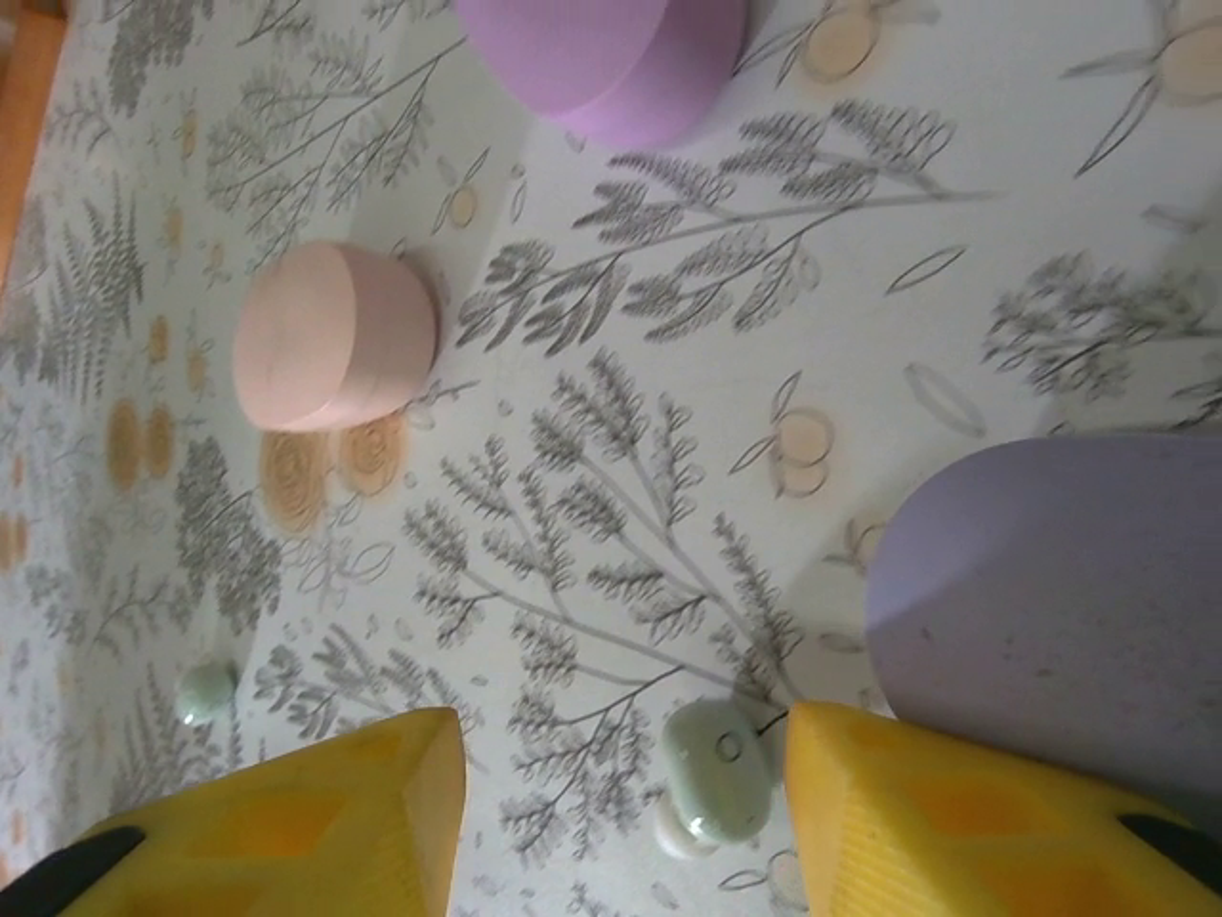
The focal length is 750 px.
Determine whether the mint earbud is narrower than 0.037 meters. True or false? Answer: true
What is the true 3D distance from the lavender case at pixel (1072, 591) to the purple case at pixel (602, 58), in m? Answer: 0.094
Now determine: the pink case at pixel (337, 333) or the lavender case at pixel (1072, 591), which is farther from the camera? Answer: pink case
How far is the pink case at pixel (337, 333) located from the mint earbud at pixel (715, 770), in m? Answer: 0.114
